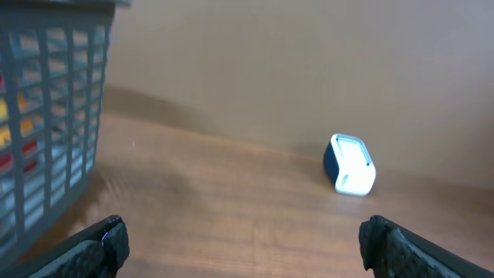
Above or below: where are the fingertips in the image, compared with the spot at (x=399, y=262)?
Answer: Above.
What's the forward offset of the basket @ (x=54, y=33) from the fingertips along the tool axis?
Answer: 0.157 m.
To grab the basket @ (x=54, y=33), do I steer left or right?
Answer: Left.
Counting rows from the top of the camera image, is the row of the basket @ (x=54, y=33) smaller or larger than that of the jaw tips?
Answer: Smaller.
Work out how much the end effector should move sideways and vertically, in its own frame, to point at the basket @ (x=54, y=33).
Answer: Left 0.163 m, up 0.060 m.
